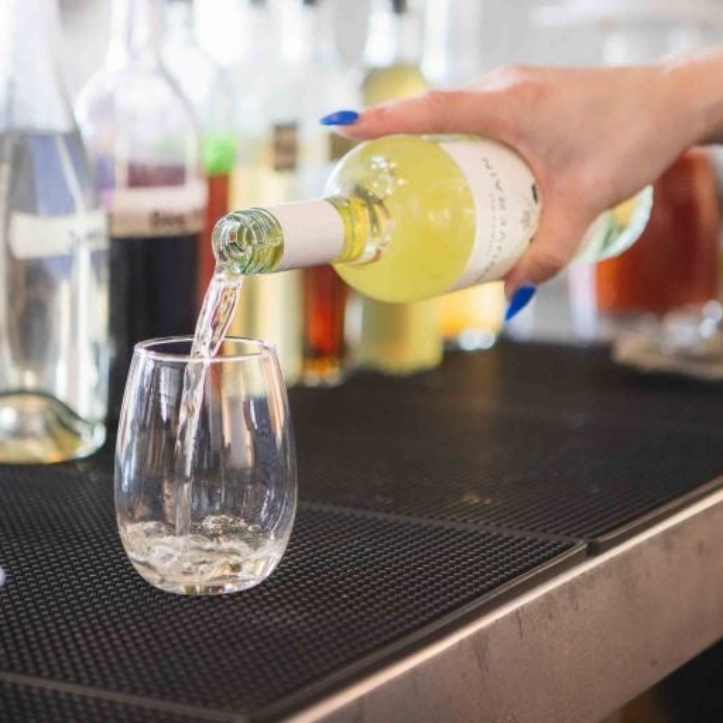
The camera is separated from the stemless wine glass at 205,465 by 97 centimetres.
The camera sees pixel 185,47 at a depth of 142 centimetres.
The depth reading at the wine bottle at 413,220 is 113 centimetres.
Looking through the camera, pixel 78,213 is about 126 centimetres away.
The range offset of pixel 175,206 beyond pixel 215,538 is 34 centimetres.
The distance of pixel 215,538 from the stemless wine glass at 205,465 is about 4 centimetres.
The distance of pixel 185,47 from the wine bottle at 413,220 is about 34 centimetres.
